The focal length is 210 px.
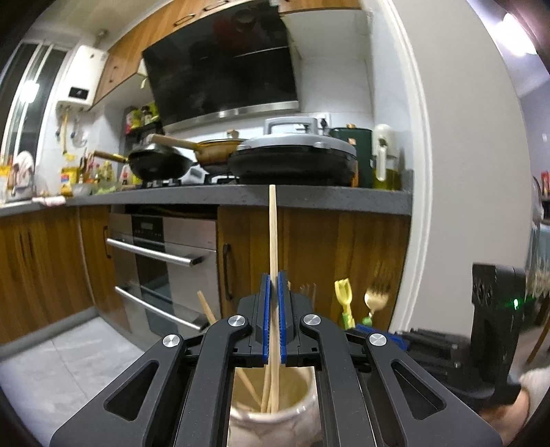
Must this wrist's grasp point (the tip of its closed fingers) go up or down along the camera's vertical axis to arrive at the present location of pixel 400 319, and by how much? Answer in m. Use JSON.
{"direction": "down", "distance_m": 0.133}

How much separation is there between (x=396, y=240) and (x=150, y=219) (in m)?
0.691

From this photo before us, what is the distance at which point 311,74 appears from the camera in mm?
883

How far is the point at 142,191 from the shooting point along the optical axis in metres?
0.555

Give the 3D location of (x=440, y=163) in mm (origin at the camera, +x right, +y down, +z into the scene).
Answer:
(257, -98, 243)

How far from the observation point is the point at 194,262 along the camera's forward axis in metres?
0.520

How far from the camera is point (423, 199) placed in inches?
10.68

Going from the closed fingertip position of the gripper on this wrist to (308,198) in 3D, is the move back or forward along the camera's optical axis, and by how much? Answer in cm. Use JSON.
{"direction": "forward", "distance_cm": 27.6}

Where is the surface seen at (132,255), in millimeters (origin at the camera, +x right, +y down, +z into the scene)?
(-539, 107, 665)

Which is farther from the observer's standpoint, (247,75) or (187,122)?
(187,122)

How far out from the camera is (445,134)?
0.230 m

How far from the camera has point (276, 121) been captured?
48.1 cm

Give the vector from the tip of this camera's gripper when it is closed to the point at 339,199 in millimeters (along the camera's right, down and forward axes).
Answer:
(122, -87, 256)

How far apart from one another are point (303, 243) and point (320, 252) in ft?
0.139

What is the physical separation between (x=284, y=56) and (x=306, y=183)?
2.443ft

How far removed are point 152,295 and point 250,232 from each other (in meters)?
0.490

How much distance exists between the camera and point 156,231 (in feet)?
1.949

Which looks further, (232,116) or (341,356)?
(232,116)

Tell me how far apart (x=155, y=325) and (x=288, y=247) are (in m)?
0.671

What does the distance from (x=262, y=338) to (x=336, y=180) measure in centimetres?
41.0

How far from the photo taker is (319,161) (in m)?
0.393

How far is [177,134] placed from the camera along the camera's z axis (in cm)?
118.0

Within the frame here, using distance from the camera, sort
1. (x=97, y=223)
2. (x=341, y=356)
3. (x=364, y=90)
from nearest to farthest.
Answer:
(x=341, y=356) → (x=97, y=223) → (x=364, y=90)

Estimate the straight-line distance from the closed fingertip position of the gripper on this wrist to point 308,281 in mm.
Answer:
347

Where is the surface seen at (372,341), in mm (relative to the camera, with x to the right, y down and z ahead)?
(37, 43, 65)

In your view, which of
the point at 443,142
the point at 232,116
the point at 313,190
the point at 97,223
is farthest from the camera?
the point at 232,116

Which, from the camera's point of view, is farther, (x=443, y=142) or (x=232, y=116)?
(x=232, y=116)
